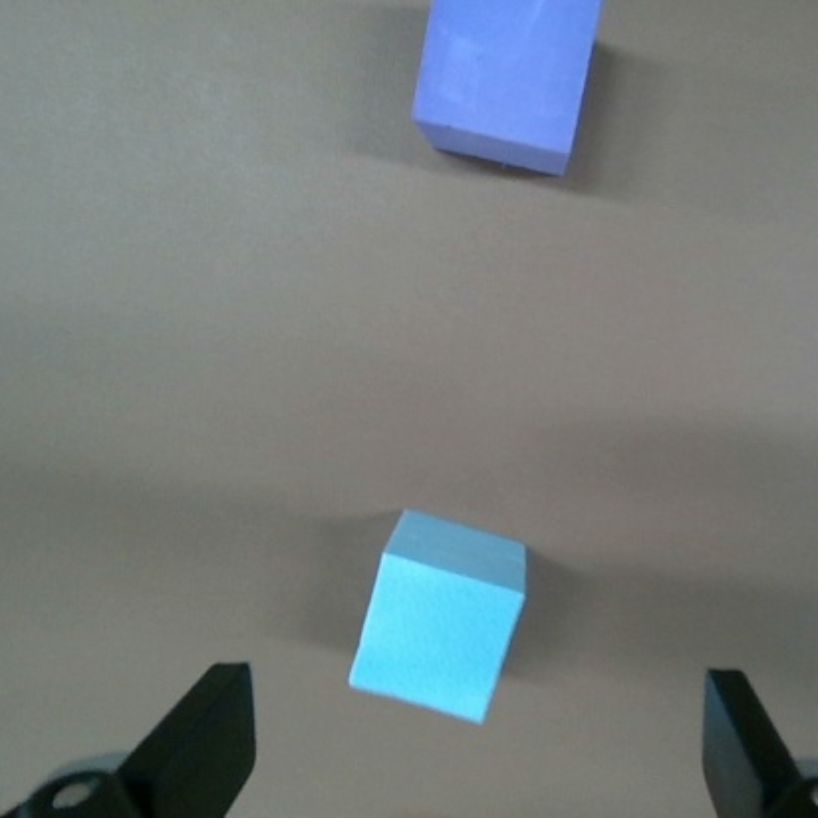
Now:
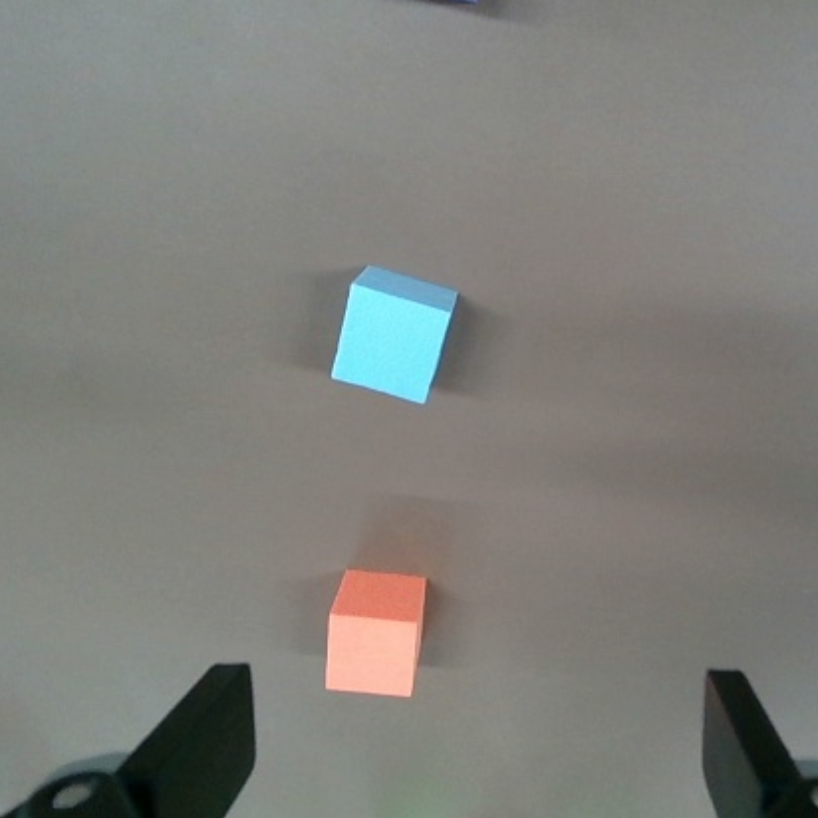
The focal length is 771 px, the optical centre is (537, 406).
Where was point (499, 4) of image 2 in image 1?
[590, 179]
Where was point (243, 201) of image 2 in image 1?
[241, 424]
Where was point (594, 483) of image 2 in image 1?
[706, 799]
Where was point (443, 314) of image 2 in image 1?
[514, 594]
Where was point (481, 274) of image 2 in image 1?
[557, 520]
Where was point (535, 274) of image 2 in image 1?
[629, 520]
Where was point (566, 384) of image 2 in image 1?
[670, 664]
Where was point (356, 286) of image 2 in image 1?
[390, 556]
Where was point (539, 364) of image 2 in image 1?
[632, 638]
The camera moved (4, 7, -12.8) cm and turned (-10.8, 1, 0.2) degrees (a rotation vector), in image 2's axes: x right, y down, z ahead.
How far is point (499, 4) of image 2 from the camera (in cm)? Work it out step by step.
In image 1: (590, 179)
Lens distortion: small
Corrected for the turn = (590, 179) rotated by (10.8, -1, -0.2) degrees = (579, 10)
Disparity in x = 579 − 499 = 80 px
Pixels from centre = 579 − 537 = 42 px
Depth = (focal length × move right − pixels from centre × move ahead) / disparity = (771 × 4 − 42 × (-12.8)) / 80 = (3084 − (-537.6)) / 80 = 3621.6 / 80 = 45.3 cm
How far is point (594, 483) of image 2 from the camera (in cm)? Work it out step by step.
In image 1: (706, 799)
Lens distortion: small
Corrected for the turn = (706, 799) rotated by (10.8, -1, -0.2) degrees = (681, 629)
Disparity in y = 629 − 483 = 146 px
Pixels from centre = 629 − 406 = 223 px
Depth = (focal length × move down − pixels from centre × move ahead) / disparity = (771 × 7 − 223 × (-12.8)) / 146 = (5397 − (-2854.4)) / 146 = 8251.4 / 146 = 56.5 cm
